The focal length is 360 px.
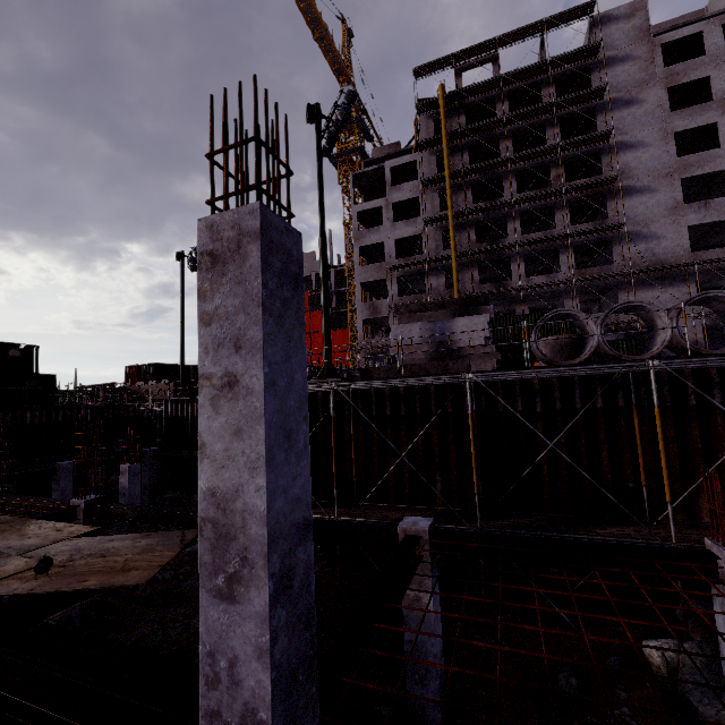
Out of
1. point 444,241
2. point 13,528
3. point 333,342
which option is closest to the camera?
point 13,528

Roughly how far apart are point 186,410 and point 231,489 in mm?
25944

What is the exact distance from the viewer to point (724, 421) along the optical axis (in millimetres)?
8891

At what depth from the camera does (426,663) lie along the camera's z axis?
3783mm

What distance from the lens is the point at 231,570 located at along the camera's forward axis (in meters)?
2.52

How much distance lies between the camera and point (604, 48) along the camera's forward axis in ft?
105

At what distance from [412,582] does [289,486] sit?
5.57 metres

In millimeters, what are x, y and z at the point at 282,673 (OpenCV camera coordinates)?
(-543, 2114, 2465)

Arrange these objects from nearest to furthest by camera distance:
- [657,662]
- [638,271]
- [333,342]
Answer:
[657,662] → [638,271] → [333,342]

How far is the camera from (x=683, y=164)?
96.1ft

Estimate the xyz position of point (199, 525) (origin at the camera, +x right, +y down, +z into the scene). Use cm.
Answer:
(-119, 119, 265)

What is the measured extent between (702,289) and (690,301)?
1368 inches

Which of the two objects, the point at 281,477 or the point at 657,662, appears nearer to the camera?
the point at 281,477

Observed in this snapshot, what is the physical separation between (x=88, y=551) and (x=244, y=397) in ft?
23.2

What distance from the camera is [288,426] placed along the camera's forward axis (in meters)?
2.78

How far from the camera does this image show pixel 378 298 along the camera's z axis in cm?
4581

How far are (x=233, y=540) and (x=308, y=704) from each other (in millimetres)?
1418

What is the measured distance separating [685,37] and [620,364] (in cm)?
4047

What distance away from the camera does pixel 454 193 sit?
35906mm

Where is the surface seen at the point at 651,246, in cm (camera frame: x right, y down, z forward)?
(2368, -950, 2966)

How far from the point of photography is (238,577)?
250cm

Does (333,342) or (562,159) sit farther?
(333,342)
